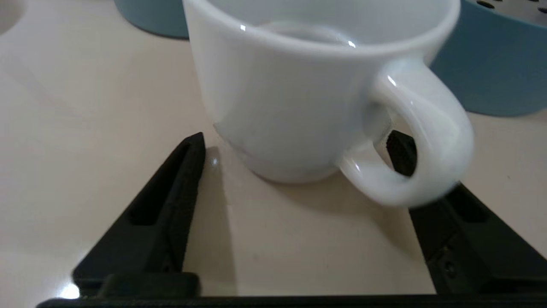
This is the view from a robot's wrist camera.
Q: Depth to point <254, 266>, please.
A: approximately 9.1 cm
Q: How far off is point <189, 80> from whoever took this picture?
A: approximately 13.2 cm
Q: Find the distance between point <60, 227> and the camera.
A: approximately 9.3 cm
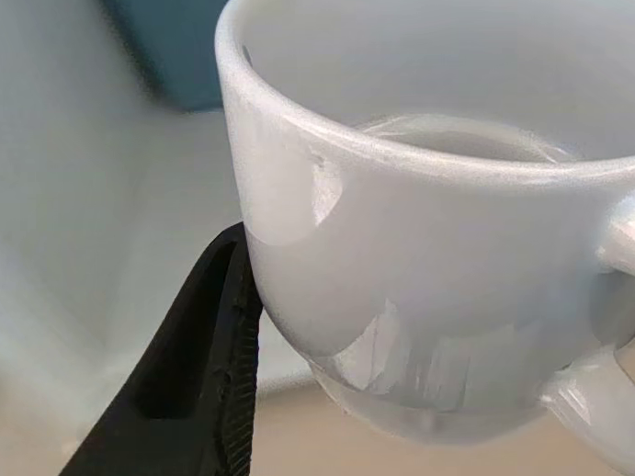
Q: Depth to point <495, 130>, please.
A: approximately 13.1 cm
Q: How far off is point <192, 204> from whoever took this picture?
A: approximately 28.8 cm
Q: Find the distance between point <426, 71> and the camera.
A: approximately 12.9 cm
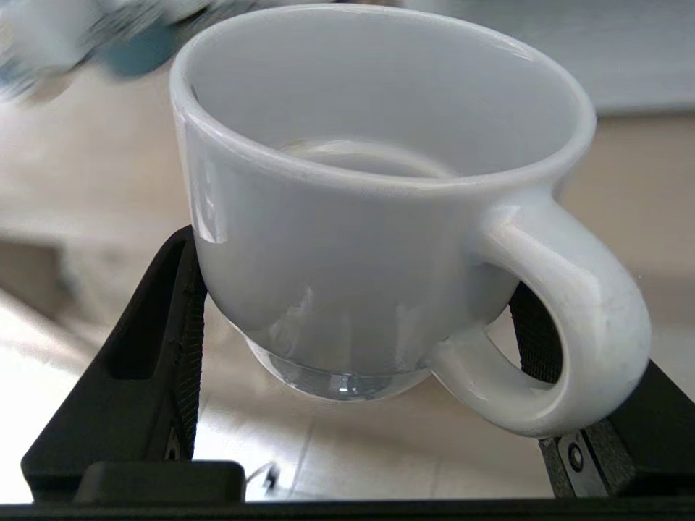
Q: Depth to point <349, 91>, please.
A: approximately 13.2 cm
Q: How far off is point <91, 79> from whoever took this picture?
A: approximately 69.0 cm
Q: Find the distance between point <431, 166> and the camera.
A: approximately 13.7 cm
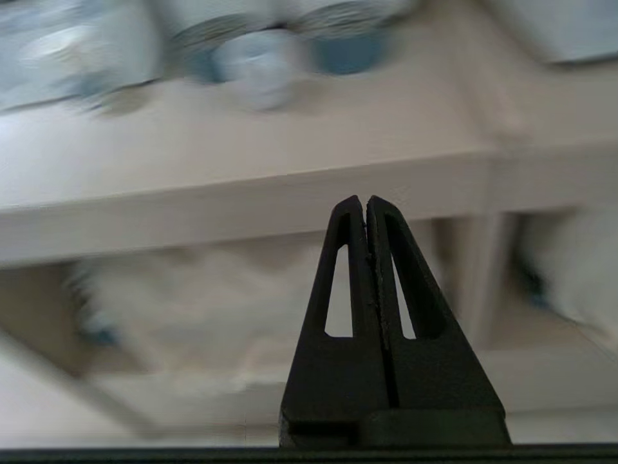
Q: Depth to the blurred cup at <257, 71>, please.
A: approximately 49.5 cm
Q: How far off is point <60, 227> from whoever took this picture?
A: approximately 53.4 cm
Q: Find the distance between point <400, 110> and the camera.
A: approximately 48.9 cm
